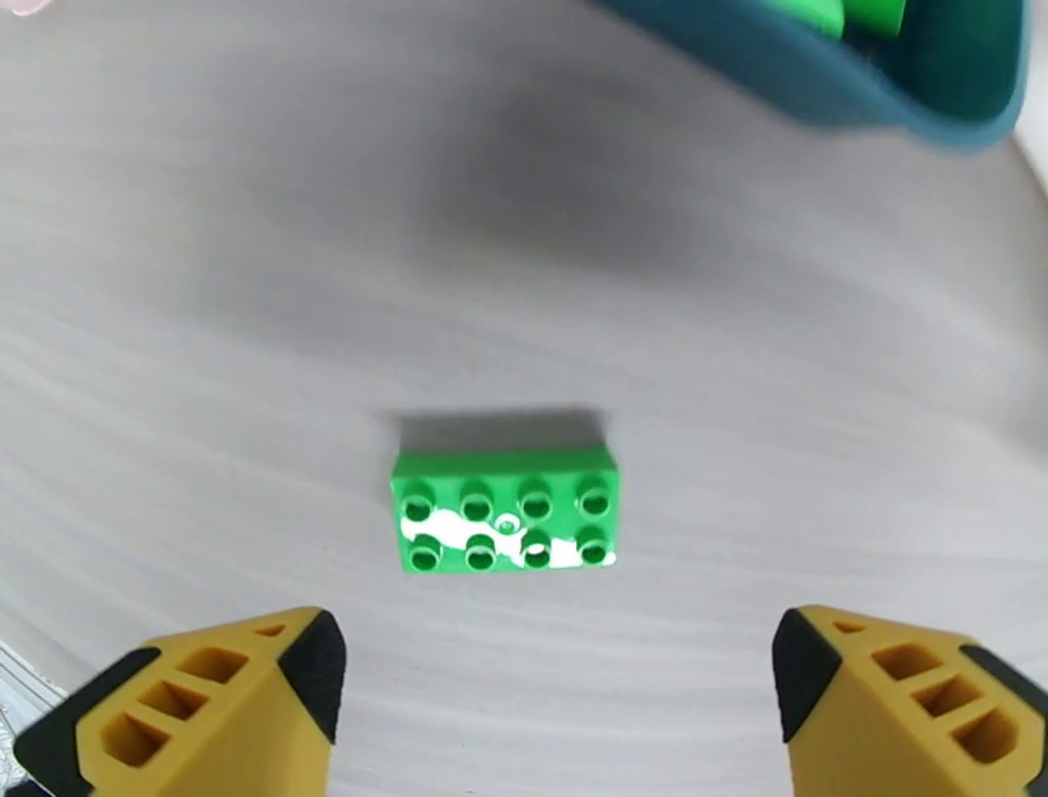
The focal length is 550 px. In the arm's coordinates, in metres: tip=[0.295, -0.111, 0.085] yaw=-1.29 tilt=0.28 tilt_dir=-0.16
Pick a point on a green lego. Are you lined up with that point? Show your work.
Green lego: at (503, 511)
Spot straight below the gripper: (518, 519)
Offset right in the image ≈ -0.005 m
Offset up in the image ≈ 0.001 m
Image right, in the arm's axes = (cos(yaw), sin(yaw)) = (cos(-1.29), sin(-1.29)) = (0.277, -0.961)
Image up, in the arm's axes = (-sin(yaw), cos(yaw)) = (0.961, 0.277)
Move = offset right · image right + offset up · image up = -0.005 · (0.277, -0.961) + 0.001 · (0.961, 0.277) = (0.000, 0.005) m
Target = tip + move = (0.295, -0.111) + (0.000, 0.005) = (0.295, -0.106) m
Length of the move = √(0.000² + 0.005²) = 0.005 m
Lined up (within 0.02 m)? 0.005 < 0.02, so yes
